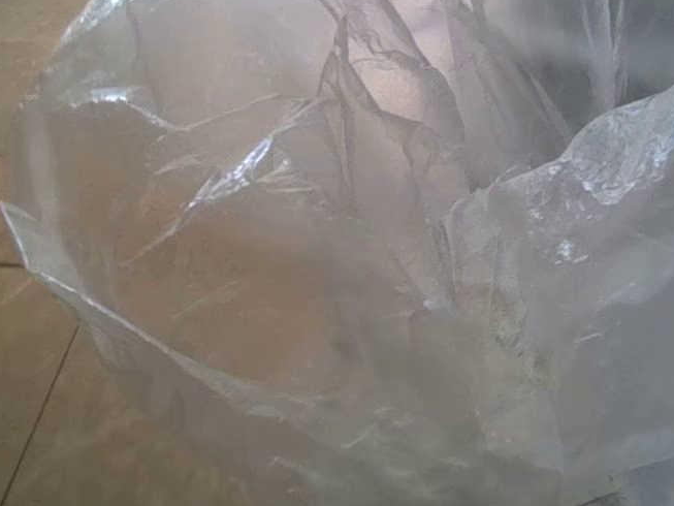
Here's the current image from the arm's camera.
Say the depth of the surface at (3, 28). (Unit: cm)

148.8 cm

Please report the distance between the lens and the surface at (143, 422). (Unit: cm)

80.1 cm

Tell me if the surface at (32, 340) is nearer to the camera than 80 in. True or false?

True

